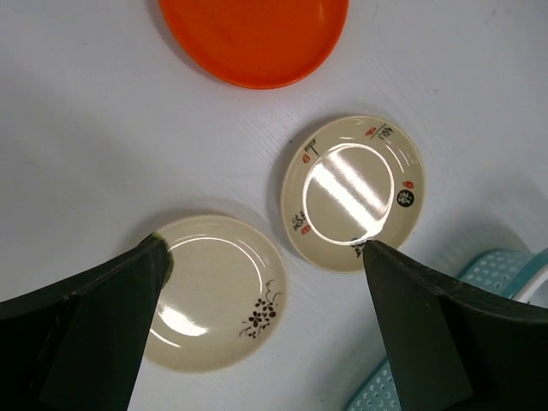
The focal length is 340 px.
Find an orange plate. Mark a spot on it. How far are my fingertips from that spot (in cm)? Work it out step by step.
Where the fingertips would meet: pixel (263, 246), depth ≈ 14.9 cm
Orange plate: pixel (252, 43), depth ≈ 26.6 cm
Forward = object depth - fingertip depth = 26.6 - 14.9 = 11.7 cm
Right of the fingertips ≈ -1.4 cm
Down from the fingertips ≈ -15.0 cm
Distance = sqrt(forward^2 + right^2 + down^2) = sqrt(11.7^2 + (-1.4)^2 + (-15.0)^2) = 19.1 cm
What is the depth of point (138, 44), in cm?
25.0
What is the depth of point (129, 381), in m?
0.115
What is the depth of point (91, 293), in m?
0.091
